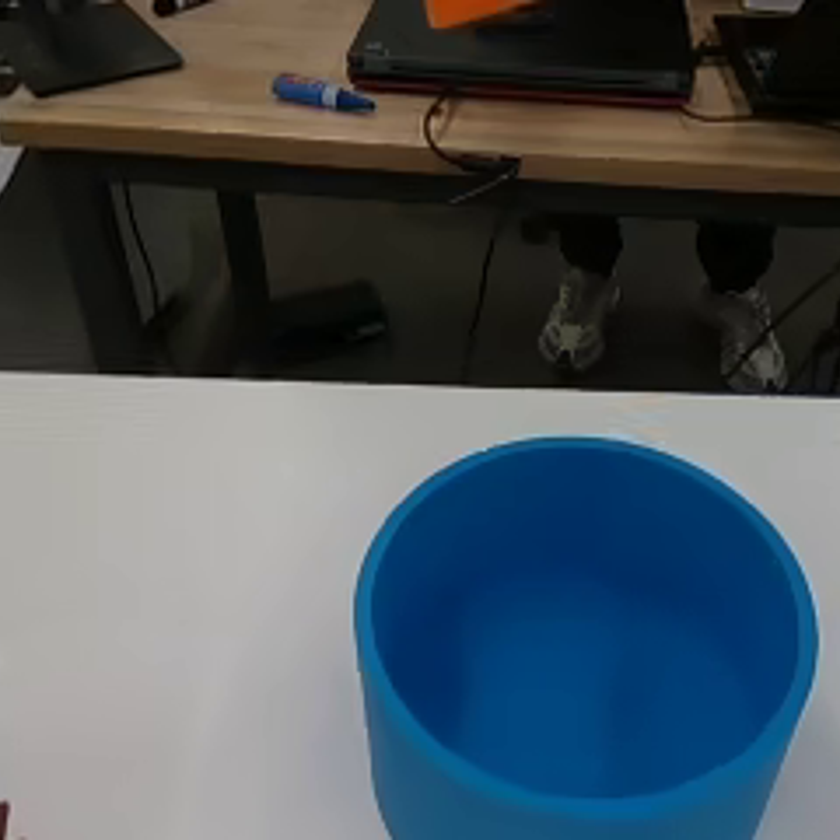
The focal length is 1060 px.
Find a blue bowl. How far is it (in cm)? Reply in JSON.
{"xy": [589, 621], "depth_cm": 49.3}
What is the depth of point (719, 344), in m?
2.128
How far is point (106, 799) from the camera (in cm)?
43.6
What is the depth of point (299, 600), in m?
0.509
